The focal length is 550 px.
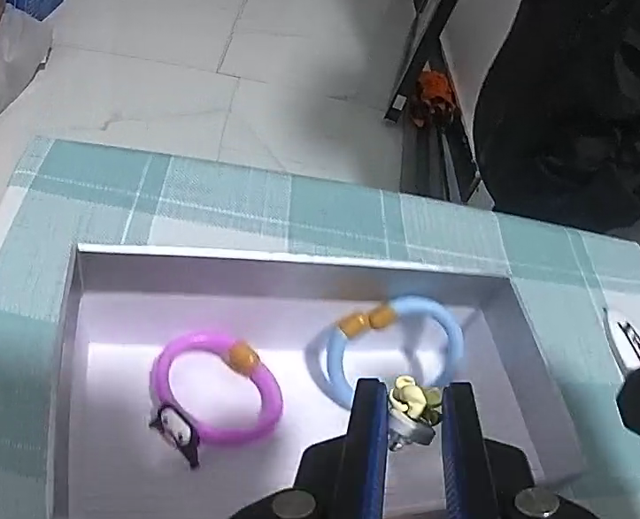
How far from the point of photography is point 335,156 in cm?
103.9

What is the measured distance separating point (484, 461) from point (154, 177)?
0.838 ft

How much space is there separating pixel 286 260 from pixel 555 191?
0.415 m

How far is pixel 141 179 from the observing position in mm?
292

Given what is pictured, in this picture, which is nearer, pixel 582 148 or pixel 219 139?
pixel 582 148

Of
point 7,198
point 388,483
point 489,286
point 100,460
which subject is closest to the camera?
point 100,460

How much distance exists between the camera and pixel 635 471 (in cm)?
24.5

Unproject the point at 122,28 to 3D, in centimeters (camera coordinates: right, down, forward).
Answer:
(-48.0, -53.3, 114.5)

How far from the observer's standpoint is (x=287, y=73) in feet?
3.894

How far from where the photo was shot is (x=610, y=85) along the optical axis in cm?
43.2

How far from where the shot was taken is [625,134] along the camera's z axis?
1.479 feet

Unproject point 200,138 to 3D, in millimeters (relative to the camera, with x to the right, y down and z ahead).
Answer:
(-223, -220, 972)

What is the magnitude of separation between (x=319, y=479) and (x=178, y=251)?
12.0cm

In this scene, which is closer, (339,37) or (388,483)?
(388,483)

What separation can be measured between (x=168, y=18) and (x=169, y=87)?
31.2cm

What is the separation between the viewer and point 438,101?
1.126 m

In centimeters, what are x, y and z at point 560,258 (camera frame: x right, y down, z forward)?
(16.3, -0.1, 34.6)

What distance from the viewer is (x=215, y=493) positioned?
194 mm

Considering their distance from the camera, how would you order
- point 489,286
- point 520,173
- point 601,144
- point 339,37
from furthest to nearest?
point 339,37 > point 520,173 > point 601,144 > point 489,286

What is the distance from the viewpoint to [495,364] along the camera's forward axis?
9.09 inches

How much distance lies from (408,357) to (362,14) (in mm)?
1492

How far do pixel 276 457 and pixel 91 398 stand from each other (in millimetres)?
80

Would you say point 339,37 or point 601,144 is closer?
point 601,144
